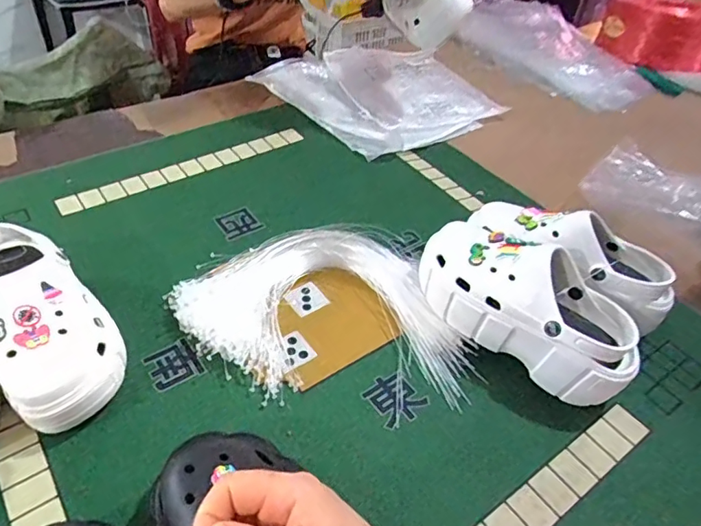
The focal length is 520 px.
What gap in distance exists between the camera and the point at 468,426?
544 millimetres

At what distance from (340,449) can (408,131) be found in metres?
0.604

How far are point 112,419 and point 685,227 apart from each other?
0.765 m

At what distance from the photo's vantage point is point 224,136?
2.955 feet

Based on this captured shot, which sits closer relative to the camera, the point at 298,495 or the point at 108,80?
the point at 298,495

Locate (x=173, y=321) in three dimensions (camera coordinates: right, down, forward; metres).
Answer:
(-0.205, 0.068, 0.607)

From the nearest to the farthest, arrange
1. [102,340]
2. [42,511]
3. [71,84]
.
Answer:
[42,511] → [102,340] → [71,84]

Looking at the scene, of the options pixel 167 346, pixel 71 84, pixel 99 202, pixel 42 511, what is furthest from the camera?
pixel 71 84

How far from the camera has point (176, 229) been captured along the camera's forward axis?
73.3cm

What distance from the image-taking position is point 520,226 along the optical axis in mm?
646

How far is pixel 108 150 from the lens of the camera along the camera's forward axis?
0.836 meters

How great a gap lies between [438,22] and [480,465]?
70.1 cm

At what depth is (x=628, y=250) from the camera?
656mm

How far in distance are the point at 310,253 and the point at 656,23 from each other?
2.779 feet

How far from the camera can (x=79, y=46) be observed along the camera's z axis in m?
1.149

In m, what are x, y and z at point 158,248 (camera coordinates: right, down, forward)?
(-0.254, -0.020, 0.695)

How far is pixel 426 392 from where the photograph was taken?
1.859 feet

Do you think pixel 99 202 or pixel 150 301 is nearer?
pixel 150 301

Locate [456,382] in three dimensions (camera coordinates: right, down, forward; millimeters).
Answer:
(117, 131, 577)

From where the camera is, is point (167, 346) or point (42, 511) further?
point (167, 346)

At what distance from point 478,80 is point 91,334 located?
3.330 ft

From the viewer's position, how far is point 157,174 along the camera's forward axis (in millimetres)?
814

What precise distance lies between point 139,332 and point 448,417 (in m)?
0.355
